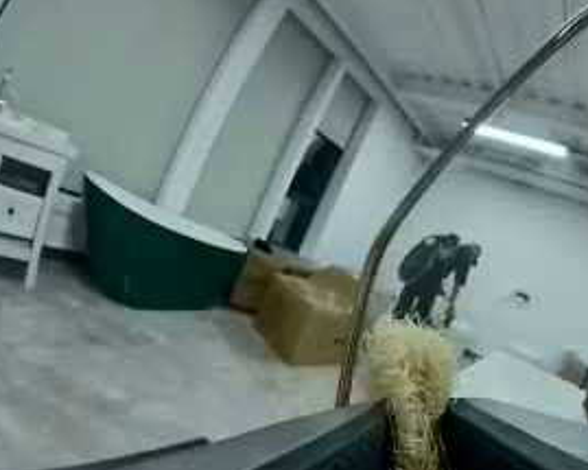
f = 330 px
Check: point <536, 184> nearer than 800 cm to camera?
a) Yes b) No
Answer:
a
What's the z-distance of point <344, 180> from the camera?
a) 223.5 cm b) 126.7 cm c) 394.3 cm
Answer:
c
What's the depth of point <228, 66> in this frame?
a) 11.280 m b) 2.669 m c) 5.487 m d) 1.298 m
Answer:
b
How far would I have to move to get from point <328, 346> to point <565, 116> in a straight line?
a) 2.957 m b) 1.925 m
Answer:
a
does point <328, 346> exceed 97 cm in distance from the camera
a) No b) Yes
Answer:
b
